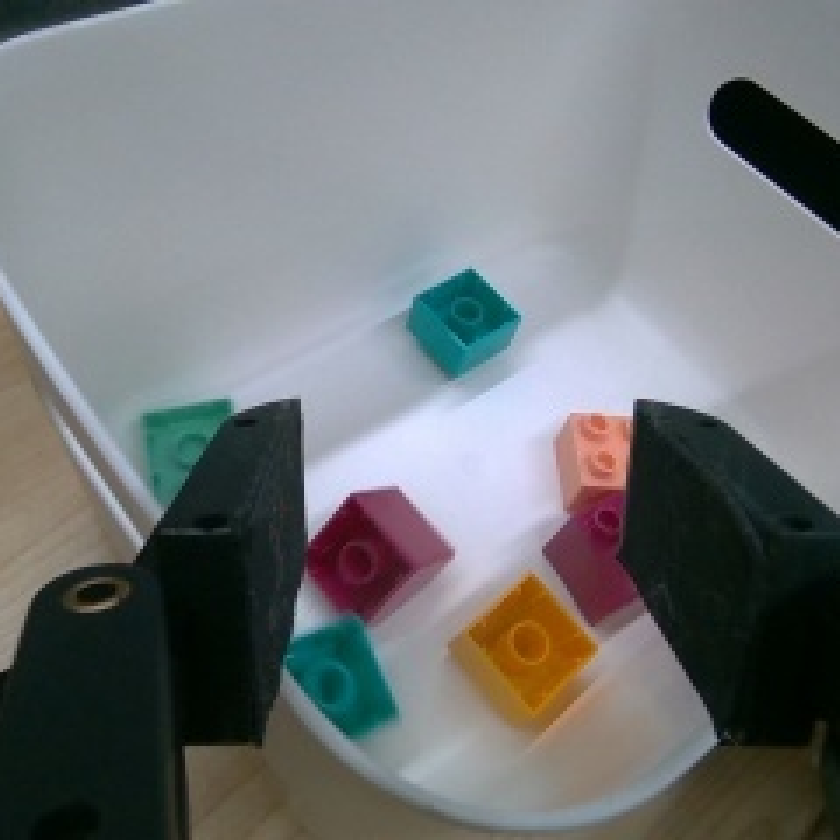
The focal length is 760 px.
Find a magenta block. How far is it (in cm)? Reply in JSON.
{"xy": [379, 551], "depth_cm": 23.1}
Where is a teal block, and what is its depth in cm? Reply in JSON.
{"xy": [334, 656], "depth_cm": 22.0}
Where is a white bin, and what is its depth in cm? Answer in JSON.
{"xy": [229, 166], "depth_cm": 21.5}
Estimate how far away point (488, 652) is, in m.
0.234
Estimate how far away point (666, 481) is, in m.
0.090
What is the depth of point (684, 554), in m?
0.086
